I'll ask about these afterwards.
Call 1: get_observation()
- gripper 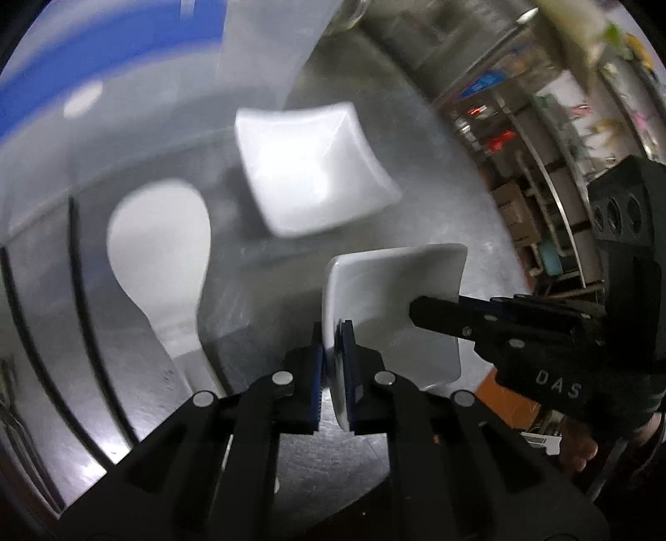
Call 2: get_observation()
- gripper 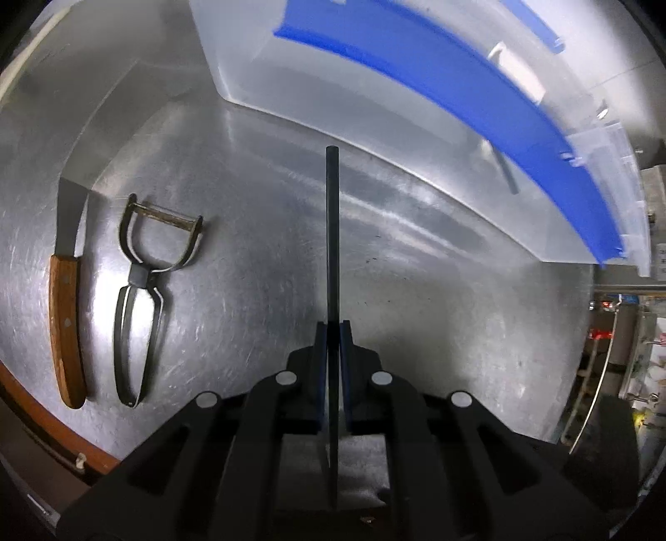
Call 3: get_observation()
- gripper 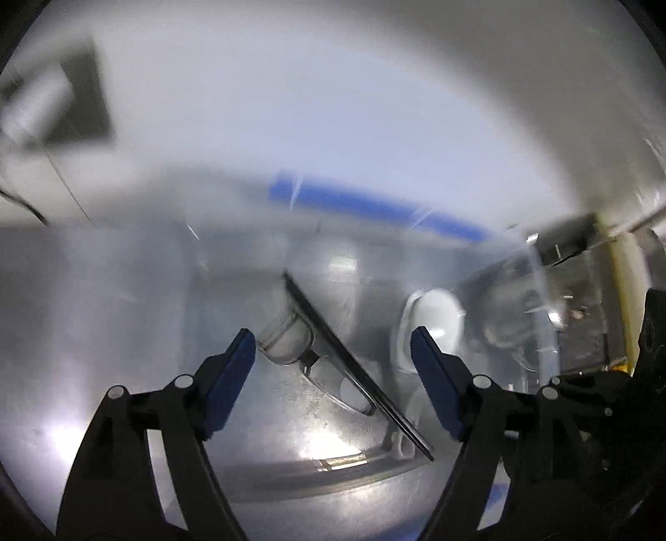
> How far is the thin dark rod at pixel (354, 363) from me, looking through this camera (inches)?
10.0 inches
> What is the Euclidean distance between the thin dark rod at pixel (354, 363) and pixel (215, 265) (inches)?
7.0 inches
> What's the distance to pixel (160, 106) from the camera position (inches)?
4.8 inches
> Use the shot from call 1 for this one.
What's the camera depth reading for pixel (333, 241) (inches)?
7.8 inches
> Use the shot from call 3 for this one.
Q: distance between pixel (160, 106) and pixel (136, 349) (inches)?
8.6 inches
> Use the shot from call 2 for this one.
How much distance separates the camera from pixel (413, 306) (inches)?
7.3 inches
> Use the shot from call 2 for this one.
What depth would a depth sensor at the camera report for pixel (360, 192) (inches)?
7.2 inches
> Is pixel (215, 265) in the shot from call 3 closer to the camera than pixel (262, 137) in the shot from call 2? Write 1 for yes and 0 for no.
0
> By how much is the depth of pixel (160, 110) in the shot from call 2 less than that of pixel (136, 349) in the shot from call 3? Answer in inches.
1.5 inches
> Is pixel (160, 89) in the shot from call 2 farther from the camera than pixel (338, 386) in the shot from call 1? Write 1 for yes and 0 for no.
1
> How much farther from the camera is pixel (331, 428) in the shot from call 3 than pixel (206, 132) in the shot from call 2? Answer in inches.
2.8 inches
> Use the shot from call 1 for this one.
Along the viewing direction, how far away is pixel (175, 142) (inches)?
6.4 inches
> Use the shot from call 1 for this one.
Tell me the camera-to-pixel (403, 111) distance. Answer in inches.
11.3 inches
